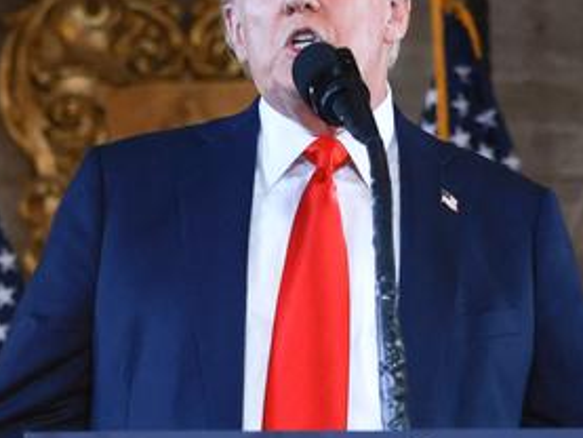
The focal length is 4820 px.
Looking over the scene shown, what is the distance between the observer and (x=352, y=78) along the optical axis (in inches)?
194

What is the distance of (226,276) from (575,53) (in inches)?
318

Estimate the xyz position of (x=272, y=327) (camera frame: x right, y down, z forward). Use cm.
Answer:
(-2, 13, 559)

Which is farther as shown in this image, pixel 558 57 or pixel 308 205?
pixel 558 57

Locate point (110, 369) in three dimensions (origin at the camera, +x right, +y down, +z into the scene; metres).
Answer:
(-0.21, 0.18, 5.63)

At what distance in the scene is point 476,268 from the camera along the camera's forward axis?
5732 millimetres

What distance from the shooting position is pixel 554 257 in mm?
5954

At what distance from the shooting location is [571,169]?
44.3ft

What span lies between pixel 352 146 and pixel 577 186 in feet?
25.4

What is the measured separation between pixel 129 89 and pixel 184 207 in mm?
7505

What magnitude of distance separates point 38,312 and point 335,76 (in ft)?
2.81

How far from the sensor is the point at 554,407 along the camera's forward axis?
5.84 metres

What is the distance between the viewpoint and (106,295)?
5673 mm

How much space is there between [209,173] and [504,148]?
6498mm

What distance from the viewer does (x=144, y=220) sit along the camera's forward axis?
578 cm

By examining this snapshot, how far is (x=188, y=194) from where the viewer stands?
5.81 metres

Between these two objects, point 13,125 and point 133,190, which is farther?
point 13,125

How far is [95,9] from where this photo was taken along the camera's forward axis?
1338cm

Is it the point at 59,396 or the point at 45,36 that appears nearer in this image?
the point at 59,396

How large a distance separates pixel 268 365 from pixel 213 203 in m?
0.31

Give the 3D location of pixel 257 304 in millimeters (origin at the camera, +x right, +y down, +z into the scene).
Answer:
(-39, 100, 5625)
